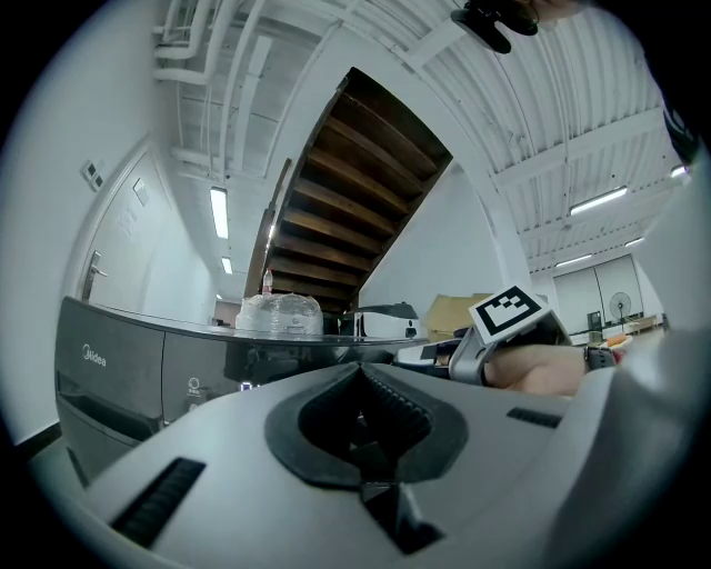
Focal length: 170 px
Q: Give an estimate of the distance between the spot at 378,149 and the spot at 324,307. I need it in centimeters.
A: 191.4 cm
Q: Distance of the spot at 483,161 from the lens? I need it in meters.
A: 1.184 m
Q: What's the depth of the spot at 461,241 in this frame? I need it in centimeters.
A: 130.1 cm
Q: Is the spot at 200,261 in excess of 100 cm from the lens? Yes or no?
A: yes
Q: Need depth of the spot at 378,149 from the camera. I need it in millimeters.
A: 1200 mm
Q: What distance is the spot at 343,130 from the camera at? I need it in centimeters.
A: 100.6 cm
